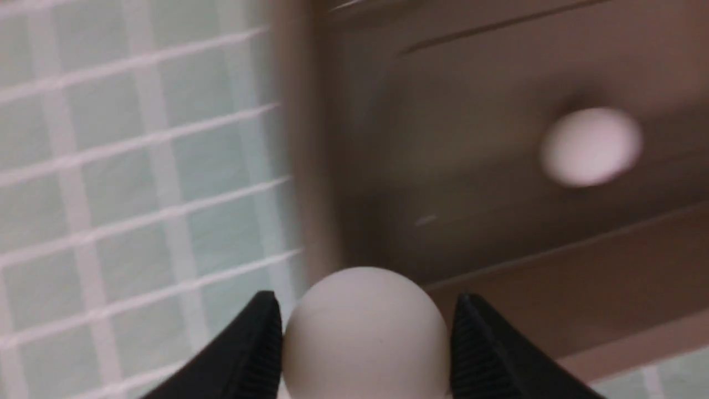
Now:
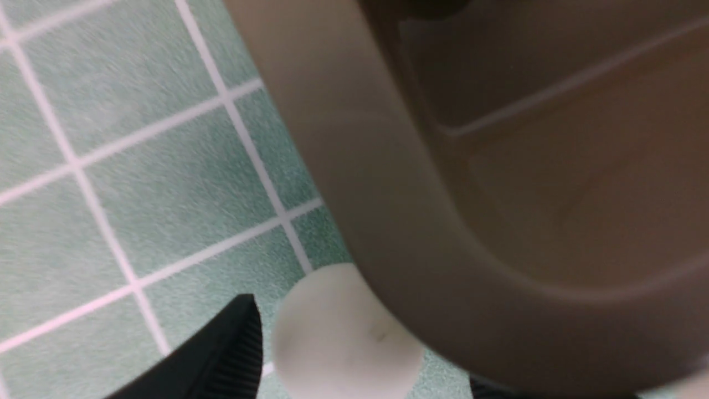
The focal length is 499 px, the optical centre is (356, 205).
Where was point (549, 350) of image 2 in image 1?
on the gripper
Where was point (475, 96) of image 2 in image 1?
[451, 259]
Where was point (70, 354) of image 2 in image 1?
hidden
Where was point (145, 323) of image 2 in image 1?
hidden
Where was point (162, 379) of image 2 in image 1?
on the gripper
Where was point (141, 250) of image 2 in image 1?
hidden
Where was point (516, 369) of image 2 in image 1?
on the gripper
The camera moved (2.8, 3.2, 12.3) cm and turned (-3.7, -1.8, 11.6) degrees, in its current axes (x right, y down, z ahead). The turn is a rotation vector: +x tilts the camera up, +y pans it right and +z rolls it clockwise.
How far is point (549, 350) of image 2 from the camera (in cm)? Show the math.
In image 1: it moves with the camera, so can't triangulate
Estimated depth ≈ 6.5 cm
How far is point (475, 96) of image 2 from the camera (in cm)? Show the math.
In image 1: (451, 259)
Lens distortion: small
Without the rotation = (451, 259) rotated by (3.7, 1.8, -11.6) degrees = (473, 205)
Parallax in y = 205 − 96 = 109 px
Pixels from centre = 205 − 205 = 0 px
Depth = (focal length × move down − pixels from centre × move ahead) / parallax = (499 × 3.2 − 0 × 12.3) / 109 = (1596.8 − 0) / 109 = 1596.8 / 109 = 14.6 cm
